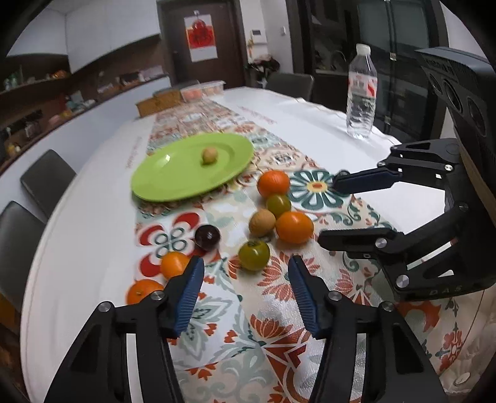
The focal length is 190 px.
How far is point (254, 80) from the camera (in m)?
1.975
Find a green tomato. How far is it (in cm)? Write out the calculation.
Position in the image: (254, 254)
Endpoints: (252, 239), (256, 271)
Size in pixels = sqrt((256 - 252)**2 + (271 - 239)**2) = 32 px
Actual size ~ 2.8 cm
Depth = focal length * actual size / size in pixels = 190 * 2.8 / 32 = 16.6 cm
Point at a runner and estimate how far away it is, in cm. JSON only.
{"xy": [248, 325], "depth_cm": 13.2}
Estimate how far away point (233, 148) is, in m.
0.331
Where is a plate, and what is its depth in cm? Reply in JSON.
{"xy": [189, 169], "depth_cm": 30.9}
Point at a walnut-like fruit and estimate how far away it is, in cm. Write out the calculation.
Position in the image: (262, 222)
Endpoints: (249, 229), (274, 216)
Size in pixels = sqrt((274 - 249)**2 + (229 - 216)**2) = 28 px
Actual size ~ 2.8 cm
Depth = focal length * actual size / size in pixels = 190 * 2.8 / 28 = 19.0 cm
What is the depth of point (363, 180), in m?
0.135
